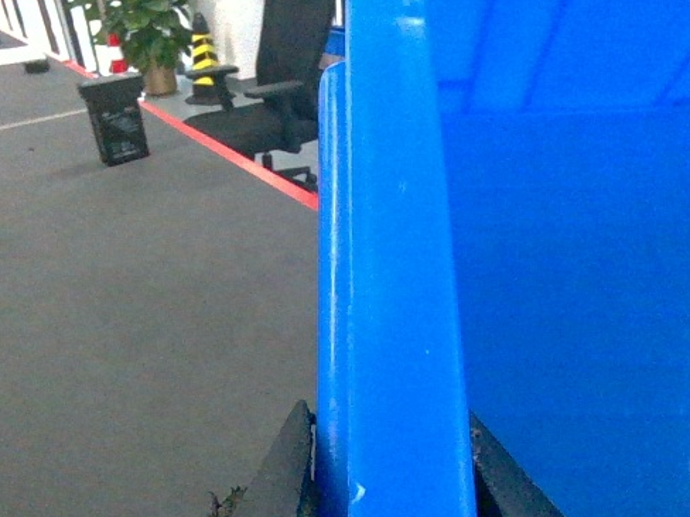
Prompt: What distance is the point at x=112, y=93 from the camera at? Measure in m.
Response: The camera is 0.97 m from the point at x=112, y=93.

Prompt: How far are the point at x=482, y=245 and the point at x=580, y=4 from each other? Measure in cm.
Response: Straight line: 10 cm.

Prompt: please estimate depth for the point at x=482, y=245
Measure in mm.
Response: 254 mm, roughly.

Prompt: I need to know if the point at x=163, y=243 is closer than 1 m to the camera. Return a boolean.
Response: True

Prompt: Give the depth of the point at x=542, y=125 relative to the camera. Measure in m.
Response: That's 0.29 m.

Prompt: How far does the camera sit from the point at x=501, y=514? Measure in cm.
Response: Somewhere near 8 cm.

